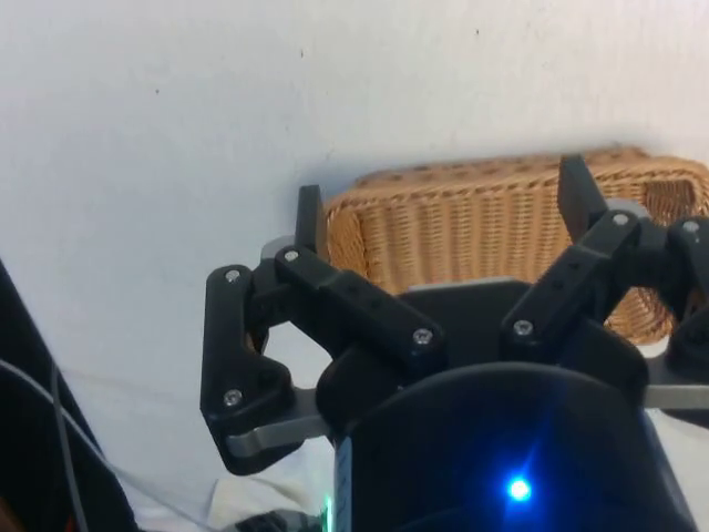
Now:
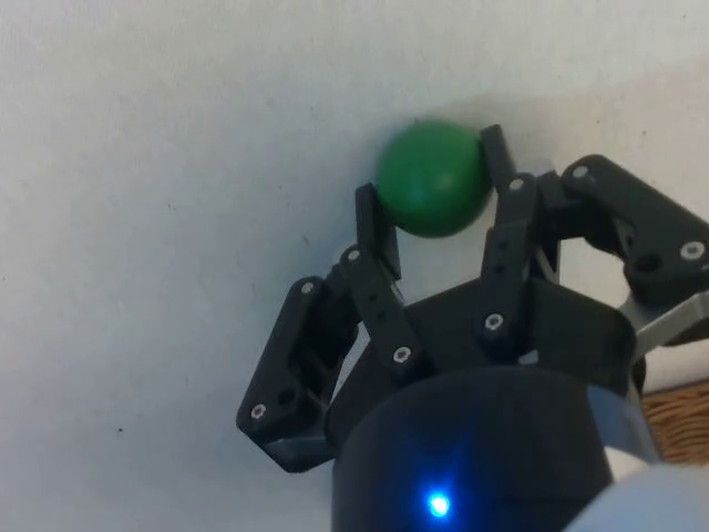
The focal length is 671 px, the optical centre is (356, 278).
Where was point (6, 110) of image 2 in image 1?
out of view
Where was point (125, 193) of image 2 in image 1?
out of view
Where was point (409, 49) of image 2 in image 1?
out of view
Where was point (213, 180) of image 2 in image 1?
out of view
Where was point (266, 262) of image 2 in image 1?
out of view
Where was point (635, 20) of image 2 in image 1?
out of view
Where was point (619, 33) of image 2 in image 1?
out of view
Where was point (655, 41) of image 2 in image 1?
out of view
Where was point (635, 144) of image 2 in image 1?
out of view
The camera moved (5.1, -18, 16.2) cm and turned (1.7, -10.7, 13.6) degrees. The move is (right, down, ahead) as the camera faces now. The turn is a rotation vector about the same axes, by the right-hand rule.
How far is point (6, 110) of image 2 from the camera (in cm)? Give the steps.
In image 1: out of view, so can't triangulate
Depth by eye ≈ 25.3 cm
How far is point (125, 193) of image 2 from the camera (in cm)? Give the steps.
In image 1: out of view, so can't triangulate
Depth by eye ≈ 27.6 cm
